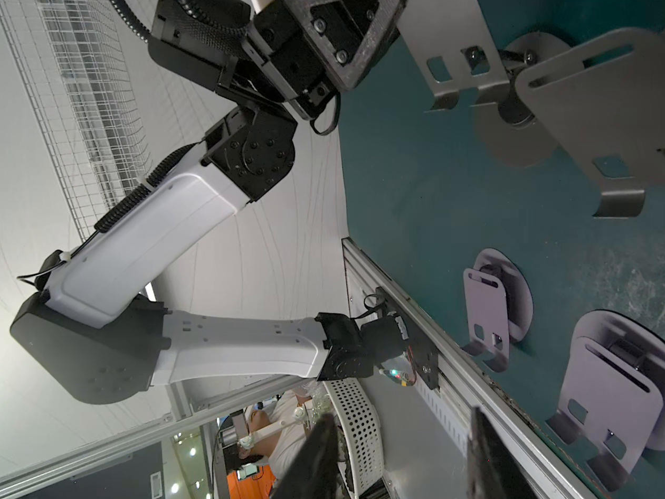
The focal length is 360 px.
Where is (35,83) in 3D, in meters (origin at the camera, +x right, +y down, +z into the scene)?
(-0.409, -0.219, 0.574)

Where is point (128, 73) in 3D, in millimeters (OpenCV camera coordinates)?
(-309, -257, 607)

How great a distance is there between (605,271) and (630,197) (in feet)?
0.297

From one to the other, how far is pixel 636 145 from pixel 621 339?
147mm

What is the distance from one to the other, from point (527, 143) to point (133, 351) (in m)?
0.394

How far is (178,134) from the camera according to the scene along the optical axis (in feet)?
2.156

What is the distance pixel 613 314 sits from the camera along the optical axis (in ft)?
0.707

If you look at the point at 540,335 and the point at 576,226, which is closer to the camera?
the point at 576,226

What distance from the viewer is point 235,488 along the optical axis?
1364 millimetres

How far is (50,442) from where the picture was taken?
2.587 ft

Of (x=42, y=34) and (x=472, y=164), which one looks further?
(x=42, y=34)

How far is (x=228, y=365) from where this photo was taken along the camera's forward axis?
0.443 meters

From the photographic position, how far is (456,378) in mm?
447

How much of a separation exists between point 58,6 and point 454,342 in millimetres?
678

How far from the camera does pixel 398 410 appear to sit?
0.688 meters

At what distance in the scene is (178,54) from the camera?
273mm

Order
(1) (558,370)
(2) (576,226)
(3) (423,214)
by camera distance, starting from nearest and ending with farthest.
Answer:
(2) (576,226) → (1) (558,370) → (3) (423,214)

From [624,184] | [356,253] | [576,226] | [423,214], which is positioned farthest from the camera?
[356,253]

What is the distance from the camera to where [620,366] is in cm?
20.1

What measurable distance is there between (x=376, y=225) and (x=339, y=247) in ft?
0.750

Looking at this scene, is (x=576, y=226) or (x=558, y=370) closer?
(x=576, y=226)

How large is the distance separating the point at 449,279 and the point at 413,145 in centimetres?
16.3

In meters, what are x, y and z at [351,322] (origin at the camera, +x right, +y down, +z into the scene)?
(0.034, 0.102, 0.550)
